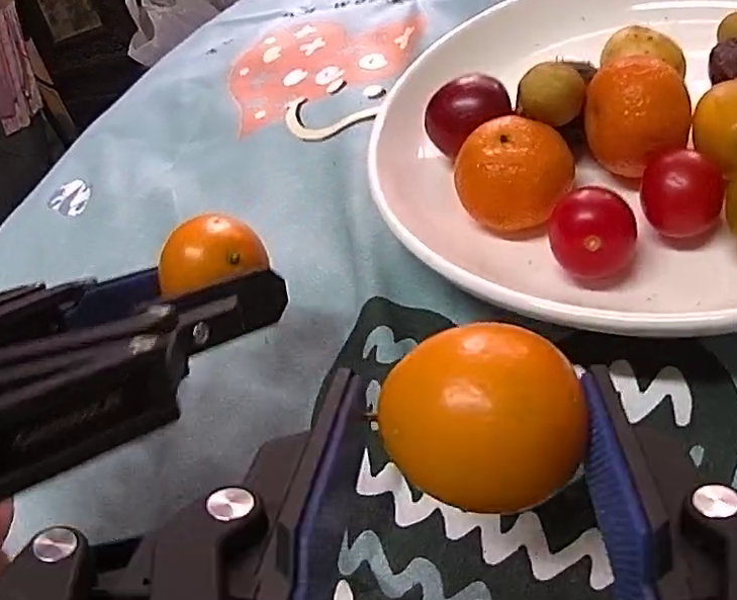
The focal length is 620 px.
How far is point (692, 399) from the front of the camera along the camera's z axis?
164mm

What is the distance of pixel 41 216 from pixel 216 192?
0.182m

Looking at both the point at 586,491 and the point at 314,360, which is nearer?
the point at 586,491

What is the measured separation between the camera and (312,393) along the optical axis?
0.228m

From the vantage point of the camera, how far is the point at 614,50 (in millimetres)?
234

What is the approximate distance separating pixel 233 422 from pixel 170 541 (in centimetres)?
16.0

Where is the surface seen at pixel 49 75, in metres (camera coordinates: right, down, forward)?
(-1.073, -0.680, 1.745)

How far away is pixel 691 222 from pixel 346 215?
157 millimetres

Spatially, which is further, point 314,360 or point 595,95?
point 314,360

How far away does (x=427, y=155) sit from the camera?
26.8 centimetres

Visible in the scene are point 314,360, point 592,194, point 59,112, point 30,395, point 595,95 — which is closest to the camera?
point 30,395

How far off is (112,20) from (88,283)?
59.63 inches

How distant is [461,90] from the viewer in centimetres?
24.4

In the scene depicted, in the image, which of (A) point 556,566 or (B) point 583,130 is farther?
(B) point 583,130

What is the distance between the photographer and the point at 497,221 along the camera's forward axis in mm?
218

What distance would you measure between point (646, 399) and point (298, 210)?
19.4cm

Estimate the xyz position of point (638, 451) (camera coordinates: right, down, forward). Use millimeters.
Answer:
(40, 24, 87)

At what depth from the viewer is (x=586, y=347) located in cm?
19.0

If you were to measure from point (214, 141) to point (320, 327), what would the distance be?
0.647 feet

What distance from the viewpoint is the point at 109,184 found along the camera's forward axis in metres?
0.409

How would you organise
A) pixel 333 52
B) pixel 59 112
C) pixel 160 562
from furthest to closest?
pixel 59 112, pixel 333 52, pixel 160 562

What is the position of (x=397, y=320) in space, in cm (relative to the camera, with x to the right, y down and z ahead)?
(1.1, 0.7, 23.2)

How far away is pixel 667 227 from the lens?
0.602 ft
